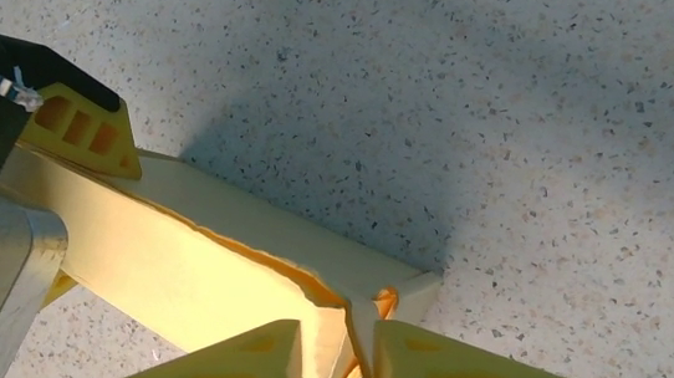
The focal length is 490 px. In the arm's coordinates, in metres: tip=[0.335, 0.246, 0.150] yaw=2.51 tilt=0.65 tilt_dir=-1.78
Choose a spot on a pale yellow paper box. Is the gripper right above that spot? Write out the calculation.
Pale yellow paper box: pixel (194, 256)
Going straight down, the gripper lands at: (381, 308)
Offset right in the image ≈ -0.050 m
Offset up in the image ≈ 0.014 m
Image right, in the arm's axes = (cos(yaw), sin(yaw)) = (cos(2.51), sin(2.51)) = (-0.807, 0.590)
Image up, in the arm's axes = (-sin(yaw), cos(yaw)) = (-0.590, -0.807)
Move = offset right * image right + offset up * image up = -0.050 * (-0.807, 0.590) + 0.014 * (-0.590, -0.807) = (0.032, -0.041) m
New position = tip + move = (0.335, 0.246) + (0.032, -0.041) = (0.367, 0.205) m
Distance to move = sqrt(0.032^2 + (-0.041)^2) = 0.052 m
Lined up (within 0.02 m)? 0.052 >= 0.02, so no
